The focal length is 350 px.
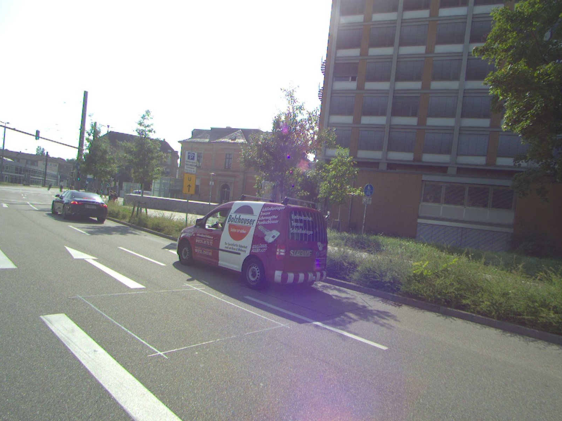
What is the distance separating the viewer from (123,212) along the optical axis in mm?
20151

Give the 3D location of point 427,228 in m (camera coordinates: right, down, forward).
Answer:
(10.22, 1.23, 23.64)

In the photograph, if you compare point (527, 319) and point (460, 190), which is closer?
point (527, 319)

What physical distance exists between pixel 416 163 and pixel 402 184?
12.5m

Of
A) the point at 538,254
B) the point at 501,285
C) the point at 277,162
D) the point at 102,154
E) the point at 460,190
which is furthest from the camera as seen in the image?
the point at 102,154

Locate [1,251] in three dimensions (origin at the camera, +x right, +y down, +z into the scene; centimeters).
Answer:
(-613, 86, 788)

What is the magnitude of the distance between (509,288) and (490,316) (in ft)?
2.14

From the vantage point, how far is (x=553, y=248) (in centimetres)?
2047

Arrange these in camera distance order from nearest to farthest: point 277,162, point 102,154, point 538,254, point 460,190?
point 277,162
point 538,254
point 460,190
point 102,154

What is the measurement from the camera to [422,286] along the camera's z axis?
24.2ft

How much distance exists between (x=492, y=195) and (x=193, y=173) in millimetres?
18940

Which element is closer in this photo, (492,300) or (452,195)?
(492,300)

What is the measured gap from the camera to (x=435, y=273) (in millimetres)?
7734

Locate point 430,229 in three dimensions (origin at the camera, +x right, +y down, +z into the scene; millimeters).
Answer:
(10353, 1251, 23554)

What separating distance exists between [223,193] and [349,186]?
1663 inches

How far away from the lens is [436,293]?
7122 mm

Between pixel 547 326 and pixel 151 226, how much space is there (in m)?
15.7

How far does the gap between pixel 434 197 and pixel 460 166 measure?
12.9 m

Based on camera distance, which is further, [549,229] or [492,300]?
[549,229]

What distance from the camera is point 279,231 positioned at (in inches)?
267

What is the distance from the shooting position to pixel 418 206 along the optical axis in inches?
940

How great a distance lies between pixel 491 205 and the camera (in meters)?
22.2

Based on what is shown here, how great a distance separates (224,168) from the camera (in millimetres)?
56762
